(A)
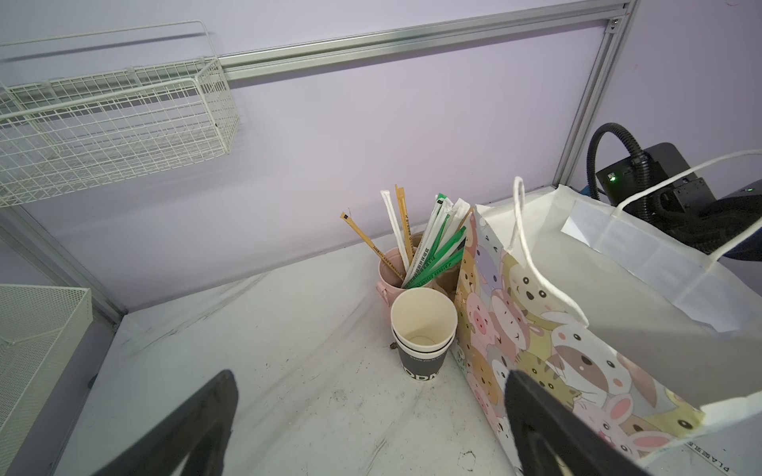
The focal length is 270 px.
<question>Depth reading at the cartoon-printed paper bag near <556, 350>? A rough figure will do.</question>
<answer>0.21 meters</answer>
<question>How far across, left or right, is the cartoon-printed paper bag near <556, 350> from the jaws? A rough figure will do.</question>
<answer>right: 0.15 meters</answer>
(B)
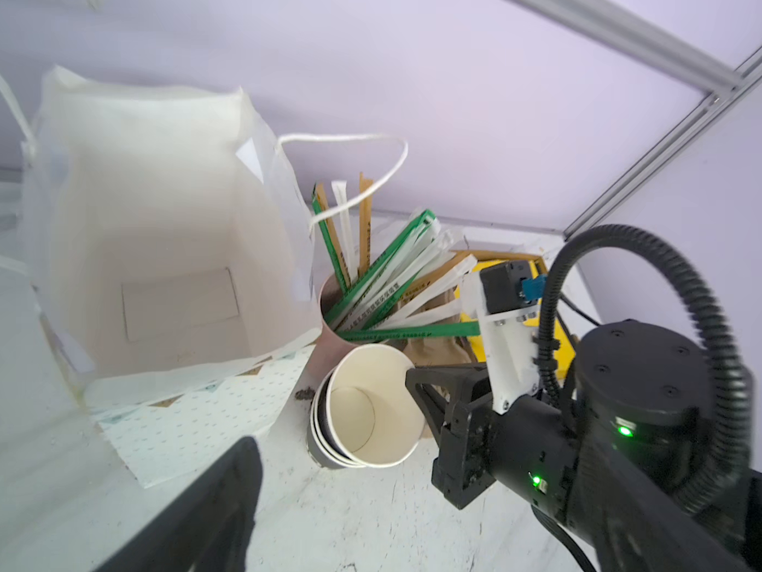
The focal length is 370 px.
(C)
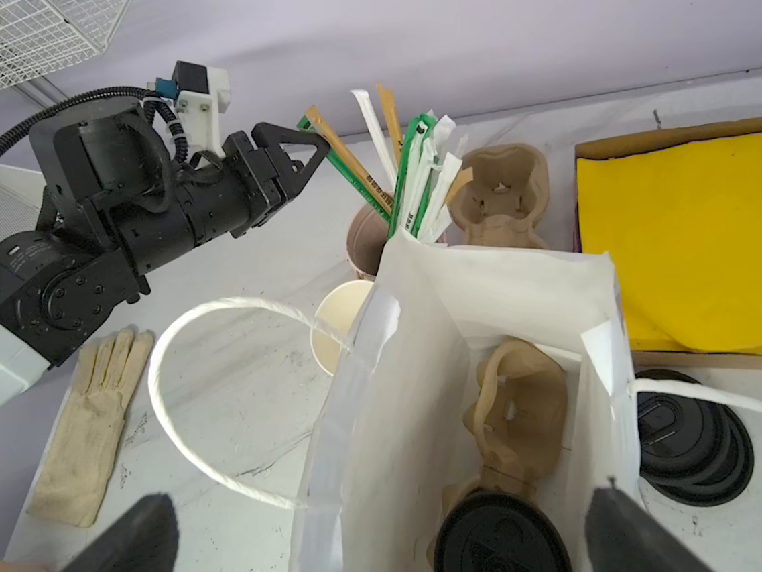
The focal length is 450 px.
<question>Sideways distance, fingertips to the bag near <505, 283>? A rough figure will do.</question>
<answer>right: 0.08 meters</answer>
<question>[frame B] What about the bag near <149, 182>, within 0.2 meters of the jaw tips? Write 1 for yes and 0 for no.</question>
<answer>0</answer>
